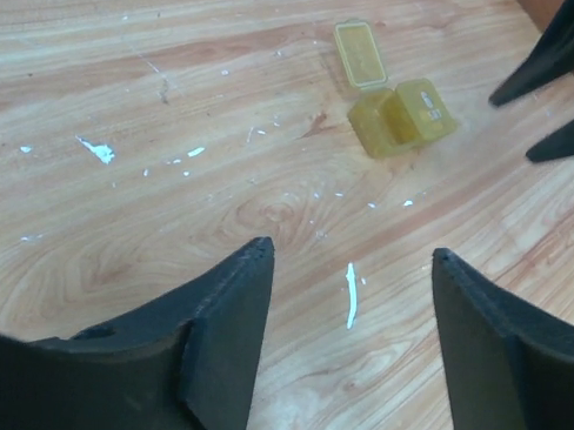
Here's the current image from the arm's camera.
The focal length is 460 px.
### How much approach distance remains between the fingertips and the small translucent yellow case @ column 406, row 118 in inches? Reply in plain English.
Projected onto the approach axis, the distance from the fingertips to the small translucent yellow case @ column 406, row 118 comes to 5.4 inches.

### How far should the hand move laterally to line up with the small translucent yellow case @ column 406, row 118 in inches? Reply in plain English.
With respect to the gripper tips, the lateral displacement of the small translucent yellow case @ column 406, row 118 is 1.2 inches right.

